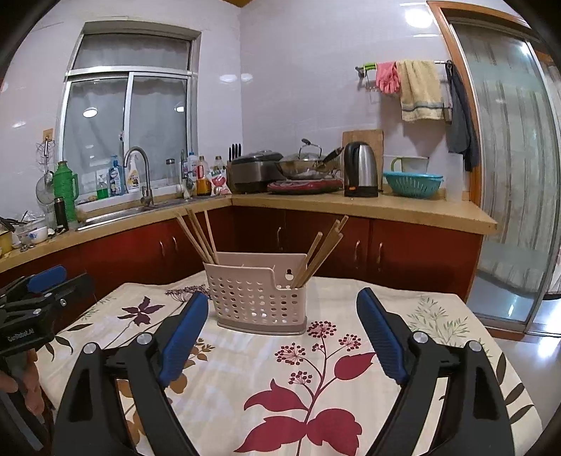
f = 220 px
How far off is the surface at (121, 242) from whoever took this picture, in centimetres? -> 69 cm.
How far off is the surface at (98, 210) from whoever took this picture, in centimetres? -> 98 cm.
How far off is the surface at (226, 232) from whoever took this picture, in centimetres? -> 111 cm.
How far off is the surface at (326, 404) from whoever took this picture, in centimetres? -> 22 cm.
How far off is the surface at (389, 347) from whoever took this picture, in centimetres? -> 7 cm.
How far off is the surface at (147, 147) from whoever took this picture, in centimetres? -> 132 cm.
